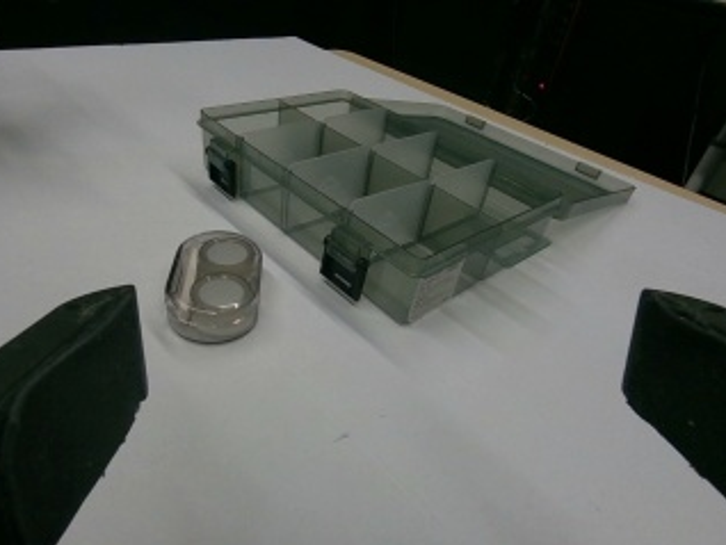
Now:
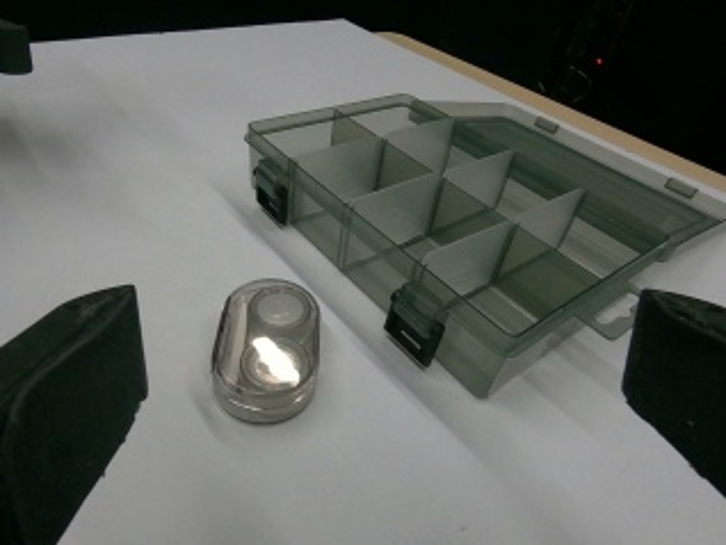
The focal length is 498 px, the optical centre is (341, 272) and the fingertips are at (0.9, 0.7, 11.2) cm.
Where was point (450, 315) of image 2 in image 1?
[373, 251]
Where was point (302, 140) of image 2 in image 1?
[250, 126]
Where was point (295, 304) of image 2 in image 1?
[241, 250]
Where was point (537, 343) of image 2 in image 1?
[445, 270]
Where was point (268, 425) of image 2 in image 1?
[215, 344]
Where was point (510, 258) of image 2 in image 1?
[432, 219]
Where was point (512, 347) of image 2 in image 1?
[422, 270]
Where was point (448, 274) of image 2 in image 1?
[375, 225]
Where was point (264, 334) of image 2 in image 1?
[212, 271]
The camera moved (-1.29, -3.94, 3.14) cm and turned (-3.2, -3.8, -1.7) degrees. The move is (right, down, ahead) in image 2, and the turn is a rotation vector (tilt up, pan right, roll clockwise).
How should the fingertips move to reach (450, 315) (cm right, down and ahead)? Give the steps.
In image 1: (373, 251)
Lens distortion: small
With the camera's turn undone = (373, 251) rotated by (3.2, 3.8, 1.7) degrees = (408, 224)
Disparity in y = 224 - 315 = -91 px
Pixels from centre = 224 - 272 = -48 px
Depth = (focal length × move down - pixels from centre × move ahead) / disparity = (498 × (-3.94) - (-48) × 3.14) / (-91) = (-1962.12 - (-150.72)) / (-91) = -1811.4 / (-91) = 19.9 cm
Right of the camera = (x - centre x) × depth / focal length = (450 - 341) × 19.9 / 498 = 4.4 cm
Down from the camera = (y - centre y) × depth / focal length = (315 - 272) × 19.9 / 498 = 1.7 cm
From the fingertips = (right, down, depth) - fingertips = (4.4, 1.7, 19.9) - (0.9, 0.7, 11.2) = (3.5, 1.0, 8.7) cm
Is that point where the fingertips would close? no
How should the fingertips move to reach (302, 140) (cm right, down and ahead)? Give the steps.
In image 1: (250, 126)
Lens distortion: small
With the camera's turn undone = (250, 126) rotated by (3.2, 3.8, 1.7) degrees = (287, 95)
Disparity in y = 95 - 140 = -45 px
Pixels from centre = 95 - 272 = -177 px
Depth = (focal length × move down - pixels from centre × move ahead) / disparity = (498 × (-3.94) - (-177) × 3.14) / (-45) = (-1962.12 - (-555.78)) / (-45) = -1406.34 / (-45) = 31.3 cm
Right of the camera = (x - centre x) × depth / focal length = (302 - 341) × 31.3 / 498 = -2.5 cm
Down from the camera = (y - centre y) × depth / focal length = (140 - 272) × 31.3 / 498 = -8.3 cm
From the fingertips = (right, down, depth) - fingertips = (-2.5, -8.3, 31.3) - (0.9, 0.7, 11.2) = (-3.4, -9.0, 20.1) cm
Is that point where the fingertips would close? no
